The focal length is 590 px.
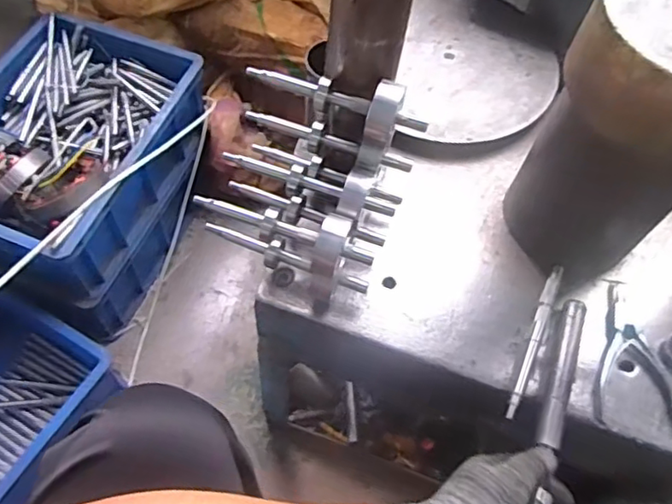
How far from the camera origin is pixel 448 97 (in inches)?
26.88

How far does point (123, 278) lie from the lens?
0.945 metres

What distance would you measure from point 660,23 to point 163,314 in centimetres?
85.8

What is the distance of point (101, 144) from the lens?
94.7 centimetres

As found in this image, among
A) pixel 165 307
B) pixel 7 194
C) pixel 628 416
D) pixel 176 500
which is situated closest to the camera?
pixel 176 500

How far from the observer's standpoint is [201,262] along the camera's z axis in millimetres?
1083

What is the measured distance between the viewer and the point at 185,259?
1080mm

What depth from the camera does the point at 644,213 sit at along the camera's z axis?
1.747 feet

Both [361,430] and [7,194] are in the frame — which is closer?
[7,194]

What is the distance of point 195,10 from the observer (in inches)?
42.15

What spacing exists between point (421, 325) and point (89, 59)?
758 millimetres

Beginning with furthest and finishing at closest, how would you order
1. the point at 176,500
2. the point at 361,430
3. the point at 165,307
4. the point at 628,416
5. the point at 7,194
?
the point at 165,307, the point at 361,430, the point at 7,194, the point at 628,416, the point at 176,500

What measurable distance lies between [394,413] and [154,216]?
50.2cm

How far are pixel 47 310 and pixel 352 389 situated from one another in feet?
1.575

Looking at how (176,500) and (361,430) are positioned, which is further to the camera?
(361,430)

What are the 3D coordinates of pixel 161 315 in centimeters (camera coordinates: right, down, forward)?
(-30.8, 11.3, 103.1)

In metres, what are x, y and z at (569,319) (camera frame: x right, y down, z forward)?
(0.213, 0.062, 0.555)

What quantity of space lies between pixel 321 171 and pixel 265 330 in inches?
7.04

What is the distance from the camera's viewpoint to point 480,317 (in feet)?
1.878

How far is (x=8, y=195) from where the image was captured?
2.694 ft

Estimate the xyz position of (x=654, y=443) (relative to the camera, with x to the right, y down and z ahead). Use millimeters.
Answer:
(273, 165, 525)

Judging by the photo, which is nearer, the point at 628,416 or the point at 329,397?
the point at 628,416

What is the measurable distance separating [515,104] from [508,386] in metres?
0.323
